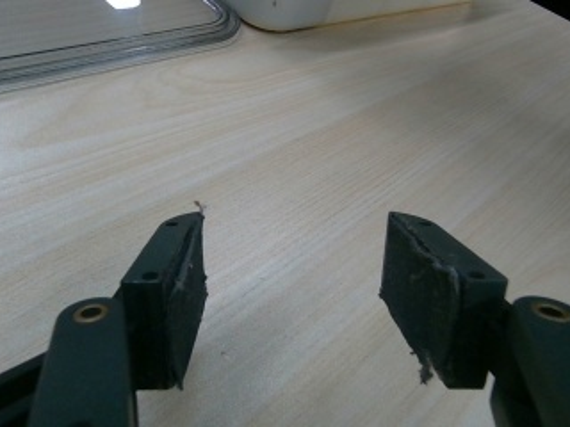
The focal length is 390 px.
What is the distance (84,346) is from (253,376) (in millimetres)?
71

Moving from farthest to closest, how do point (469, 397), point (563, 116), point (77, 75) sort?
point (563, 116)
point (77, 75)
point (469, 397)

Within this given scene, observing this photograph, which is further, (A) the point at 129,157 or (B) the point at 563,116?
(B) the point at 563,116

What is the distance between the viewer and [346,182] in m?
0.185

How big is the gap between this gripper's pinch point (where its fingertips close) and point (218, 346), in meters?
0.043

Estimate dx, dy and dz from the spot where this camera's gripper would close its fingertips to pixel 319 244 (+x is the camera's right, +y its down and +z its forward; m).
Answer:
(0.011, 0.005, 0.044)

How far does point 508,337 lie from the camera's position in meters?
0.068

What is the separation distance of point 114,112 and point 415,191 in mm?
148

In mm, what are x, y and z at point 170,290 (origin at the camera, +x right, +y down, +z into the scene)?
(-21, 14, 71)

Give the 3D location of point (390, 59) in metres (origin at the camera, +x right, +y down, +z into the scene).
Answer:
(0.074, -0.108, 0.275)

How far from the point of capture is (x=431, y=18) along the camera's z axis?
0.340m

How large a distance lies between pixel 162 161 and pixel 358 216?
0.290 feet

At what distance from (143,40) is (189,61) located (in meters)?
0.028

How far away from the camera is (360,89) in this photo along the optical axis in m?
0.240

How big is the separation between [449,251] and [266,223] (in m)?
0.087

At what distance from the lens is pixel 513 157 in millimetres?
237

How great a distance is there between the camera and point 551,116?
282 mm

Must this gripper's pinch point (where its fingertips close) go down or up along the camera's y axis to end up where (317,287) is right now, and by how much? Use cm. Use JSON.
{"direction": "down", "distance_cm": 2.0}

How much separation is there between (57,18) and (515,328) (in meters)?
0.248

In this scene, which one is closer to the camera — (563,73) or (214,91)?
(214,91)

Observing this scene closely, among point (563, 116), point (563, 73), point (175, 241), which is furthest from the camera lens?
point (563, 73)

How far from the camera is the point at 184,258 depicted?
8.2 centimetres

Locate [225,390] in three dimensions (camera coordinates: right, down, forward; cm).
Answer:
(-1.8, 5.2, 11.3)

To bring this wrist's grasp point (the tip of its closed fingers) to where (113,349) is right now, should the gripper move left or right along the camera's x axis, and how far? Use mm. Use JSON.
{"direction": "left", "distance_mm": 29}

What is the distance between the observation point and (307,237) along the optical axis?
0.518 ft

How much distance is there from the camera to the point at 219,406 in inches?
4.33

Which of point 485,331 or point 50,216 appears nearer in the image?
point 485,331
